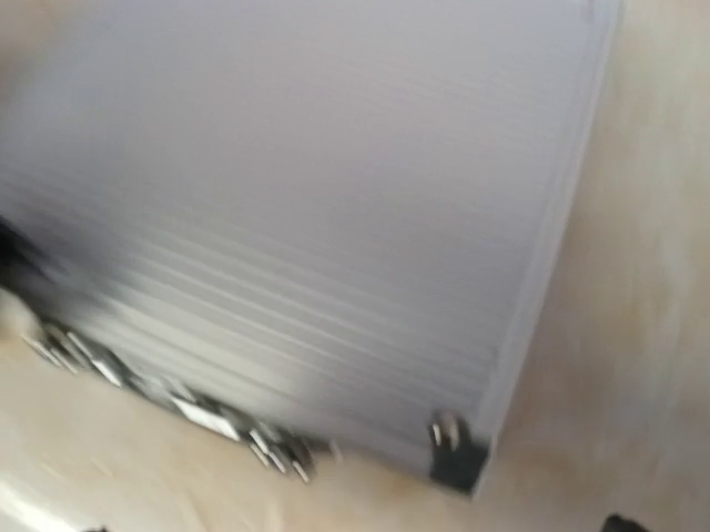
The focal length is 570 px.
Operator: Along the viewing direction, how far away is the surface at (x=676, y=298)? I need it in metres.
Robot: Approximately 0.233 metres.
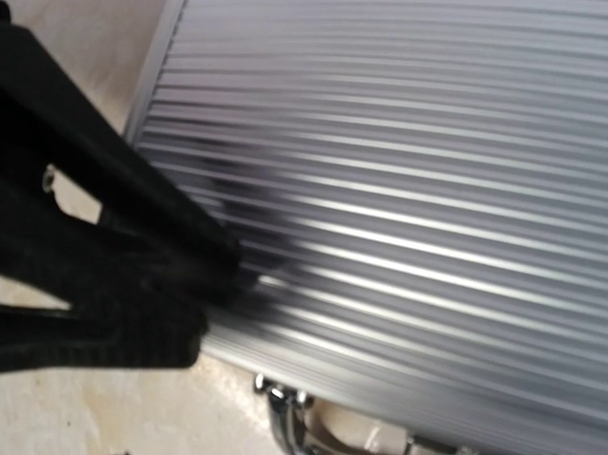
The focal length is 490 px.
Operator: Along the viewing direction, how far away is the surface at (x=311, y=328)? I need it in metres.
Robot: Approximately 0.100 metres.
